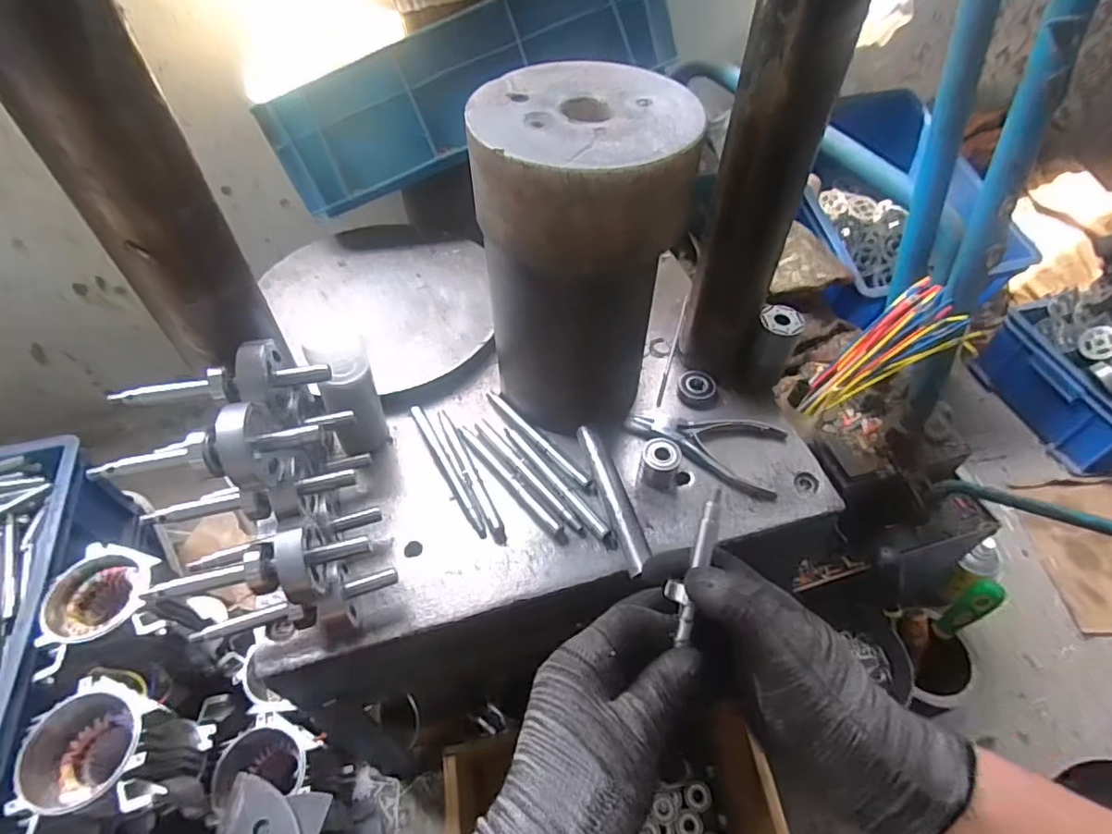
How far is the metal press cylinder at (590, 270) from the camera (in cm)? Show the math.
Edge pixels: (578, 61), (618, 422)
Real span across the view ~ 28.0 cm
Span in the image = sqrt((618 - 578)**2 + (422 - 61)**2) = 363 px
Focal length ~ 580 px
Distance from the camera = focal length * real span / span in the image = 580 * 28.0 / 363 = 44.7 cm
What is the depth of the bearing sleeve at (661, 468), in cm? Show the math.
Edge pixels: (661, 438), (661, 491)
Real span across the view ~ 4.4 cm
Span in the image = 491 - 438 = 53 px
Distance from the camera = focal length * real span / span in the image = 580 * 4.4 / 53 = 48.2 cm
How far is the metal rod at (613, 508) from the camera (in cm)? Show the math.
Edge pixels: (585, 426), (642, 571)
Real span across the view ~ 12.4 cm
Span in the image = sqrt((642 - 585)**2 + (571 - 426)**2) = 156 px
Distance from the camera = focal length * real span / span in the image = 580 * 12.4 / 156 = 46.1 cm
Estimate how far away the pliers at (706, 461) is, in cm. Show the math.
Edge pixels: (628, 416), (784, 440)
Real span across the view ~ 13.6 cm
Span in the image = sqrt((784 - 628)**2 + (440 - 416)**2) = 158 px
Distance from the camera = focal length * real span / span in the image = 580 * 13.6 / 158 = 49.9 cm
